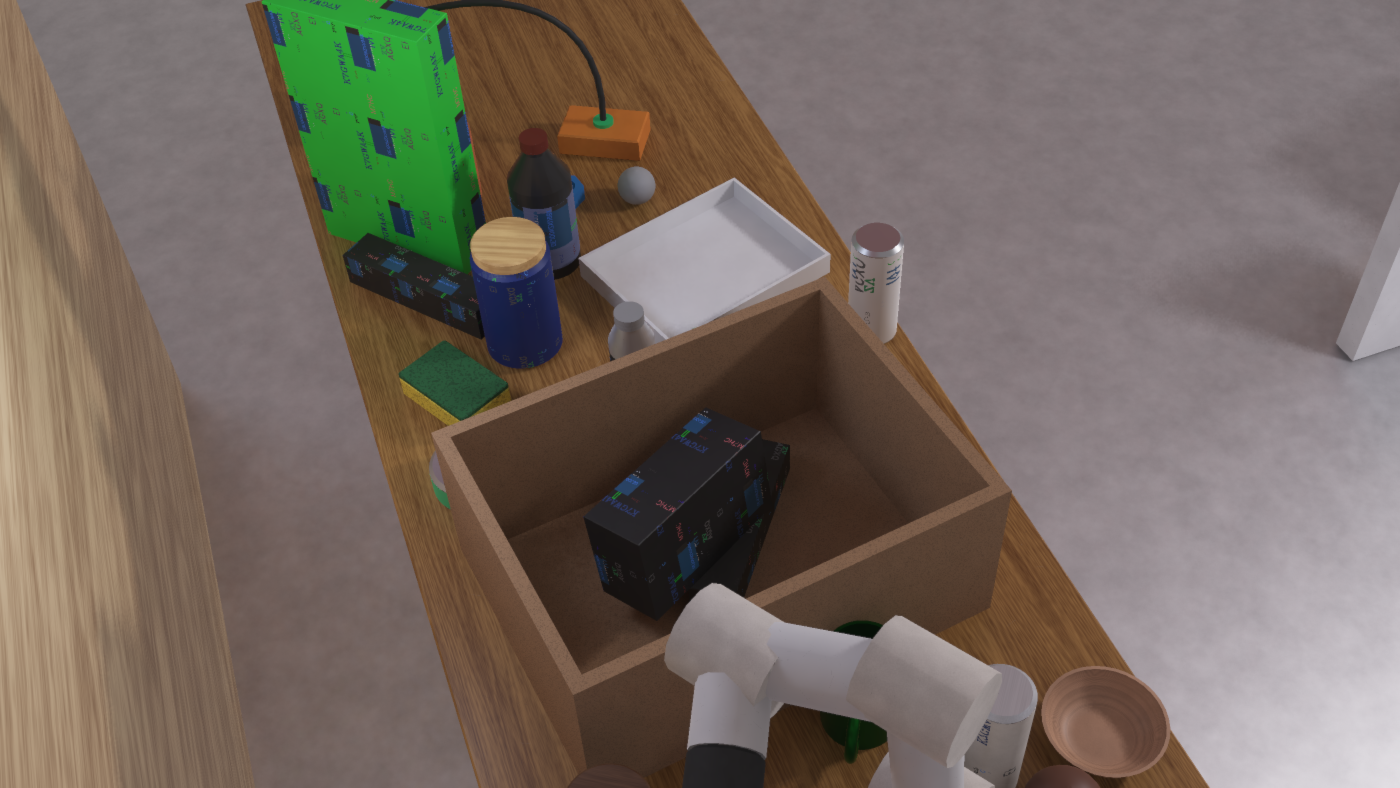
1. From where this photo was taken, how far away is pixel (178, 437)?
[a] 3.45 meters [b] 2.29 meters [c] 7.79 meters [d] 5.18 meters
b
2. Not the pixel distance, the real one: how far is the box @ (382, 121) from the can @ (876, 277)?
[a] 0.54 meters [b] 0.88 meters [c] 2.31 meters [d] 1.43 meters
a
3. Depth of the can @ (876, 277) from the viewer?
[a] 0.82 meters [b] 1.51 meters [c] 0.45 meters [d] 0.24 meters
b
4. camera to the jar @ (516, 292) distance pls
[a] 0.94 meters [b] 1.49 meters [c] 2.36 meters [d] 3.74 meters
b
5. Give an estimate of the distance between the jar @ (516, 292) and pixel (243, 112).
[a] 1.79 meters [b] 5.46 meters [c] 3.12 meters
a
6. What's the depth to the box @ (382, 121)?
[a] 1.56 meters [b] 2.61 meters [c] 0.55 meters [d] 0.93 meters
a
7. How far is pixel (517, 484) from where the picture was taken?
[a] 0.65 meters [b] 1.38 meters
b
